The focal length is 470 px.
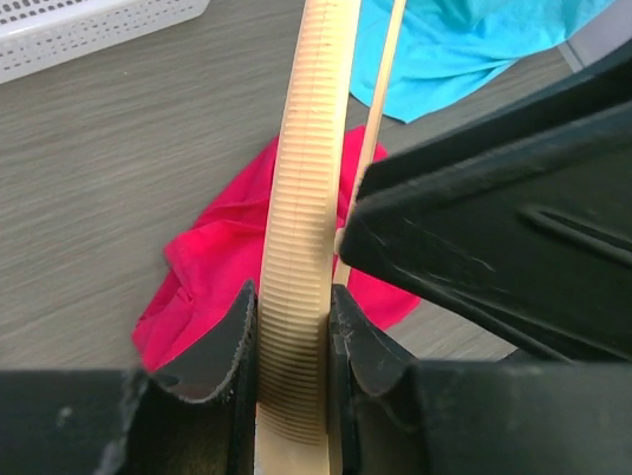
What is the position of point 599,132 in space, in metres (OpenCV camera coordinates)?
(0.047, -0.017, 0.077)

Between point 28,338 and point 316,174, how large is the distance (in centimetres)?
37.6

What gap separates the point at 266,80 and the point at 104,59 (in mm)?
170

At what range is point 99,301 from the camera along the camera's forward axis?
0.403m

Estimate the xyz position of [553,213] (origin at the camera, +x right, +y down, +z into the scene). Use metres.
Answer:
(0.043, -0.004, 0.084)

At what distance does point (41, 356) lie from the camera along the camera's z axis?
0.379m

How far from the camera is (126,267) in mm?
418

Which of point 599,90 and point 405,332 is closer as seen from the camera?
point 599,90

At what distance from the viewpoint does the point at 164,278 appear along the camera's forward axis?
42.4 cm

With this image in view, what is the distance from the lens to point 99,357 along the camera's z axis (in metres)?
0.390

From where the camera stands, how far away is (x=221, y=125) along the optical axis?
19.15 inches

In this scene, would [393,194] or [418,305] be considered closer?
[393,194]

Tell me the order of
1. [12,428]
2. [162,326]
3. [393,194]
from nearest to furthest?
[12,428]
[393,194]
[162,326]

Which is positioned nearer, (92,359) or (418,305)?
(92,359)

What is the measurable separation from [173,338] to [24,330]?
0.446ft

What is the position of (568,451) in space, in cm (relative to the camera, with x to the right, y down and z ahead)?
(1.7, 1.4, 3.1)

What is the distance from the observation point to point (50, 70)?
45.4 cm

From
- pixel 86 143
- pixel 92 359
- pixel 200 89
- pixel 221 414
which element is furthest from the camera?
pixel 200 89

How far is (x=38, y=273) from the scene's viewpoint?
1.301ft

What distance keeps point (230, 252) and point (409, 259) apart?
32.2 cm

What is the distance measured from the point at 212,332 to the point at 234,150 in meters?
0.400

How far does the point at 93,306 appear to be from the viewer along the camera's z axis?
40.1 centimetres

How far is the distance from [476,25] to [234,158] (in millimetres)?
367
